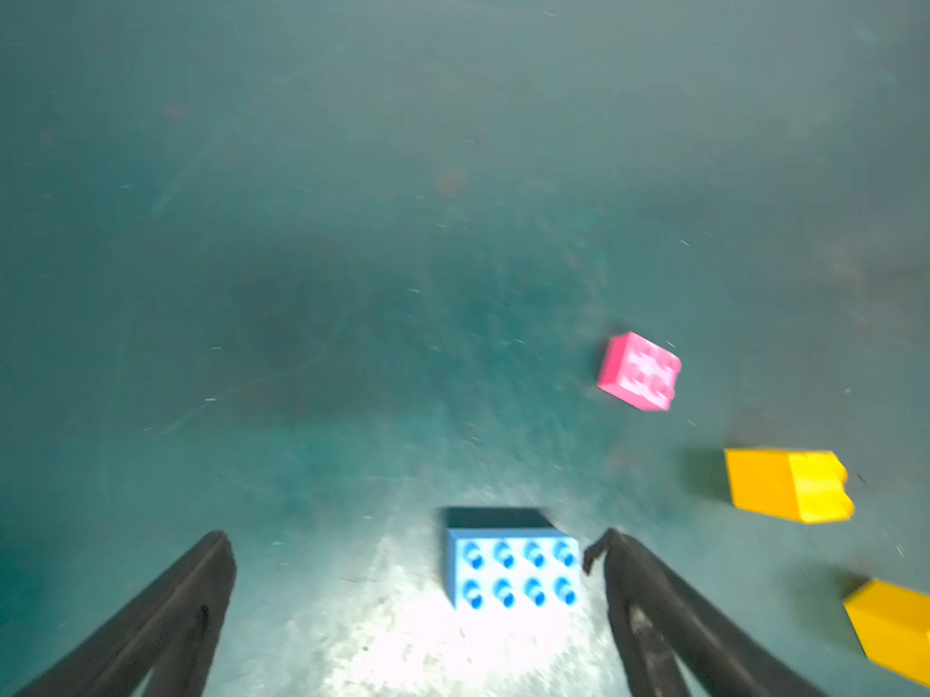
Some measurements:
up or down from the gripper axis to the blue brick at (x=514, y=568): down
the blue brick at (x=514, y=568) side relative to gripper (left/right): right
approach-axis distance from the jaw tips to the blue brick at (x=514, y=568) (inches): 2.3
